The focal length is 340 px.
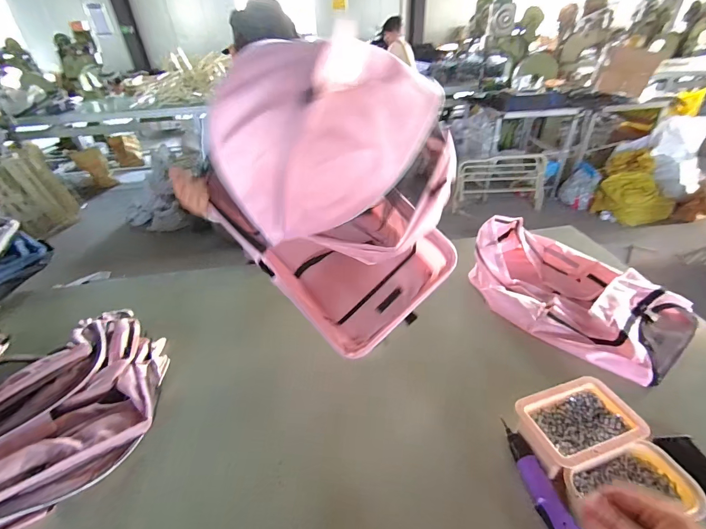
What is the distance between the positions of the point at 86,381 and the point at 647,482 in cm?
116.0

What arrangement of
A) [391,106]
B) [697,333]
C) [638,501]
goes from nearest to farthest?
[638,501]
[391,106]
[697,333]

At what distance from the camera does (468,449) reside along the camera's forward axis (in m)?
0.700

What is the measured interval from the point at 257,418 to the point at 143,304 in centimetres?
63.8

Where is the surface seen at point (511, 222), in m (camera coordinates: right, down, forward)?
(0.548, -0.149, 1.172)

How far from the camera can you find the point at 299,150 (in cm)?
56.1

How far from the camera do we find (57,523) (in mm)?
678

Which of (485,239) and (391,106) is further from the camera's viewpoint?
(485,239)

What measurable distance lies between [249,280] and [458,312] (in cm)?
84.2

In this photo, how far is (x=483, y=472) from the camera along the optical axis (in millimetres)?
663

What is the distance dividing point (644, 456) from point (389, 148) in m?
0.724

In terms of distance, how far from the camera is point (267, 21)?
839mm

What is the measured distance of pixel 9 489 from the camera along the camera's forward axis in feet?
1.937

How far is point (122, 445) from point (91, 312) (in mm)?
591

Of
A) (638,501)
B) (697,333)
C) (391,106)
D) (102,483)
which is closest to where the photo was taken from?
(638,501)

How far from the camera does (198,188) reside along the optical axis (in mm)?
765

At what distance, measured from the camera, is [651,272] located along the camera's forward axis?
2.140 metres

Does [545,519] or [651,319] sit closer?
[545,519]

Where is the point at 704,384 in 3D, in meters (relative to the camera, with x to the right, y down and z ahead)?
(0.878, 0.300, 0.845)

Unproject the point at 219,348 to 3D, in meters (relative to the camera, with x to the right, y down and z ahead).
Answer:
(-0.434, 0.270, 1.100)

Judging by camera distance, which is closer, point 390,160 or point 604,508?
point 604,508

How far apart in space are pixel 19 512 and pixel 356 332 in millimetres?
731

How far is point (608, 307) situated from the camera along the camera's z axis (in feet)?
2.863
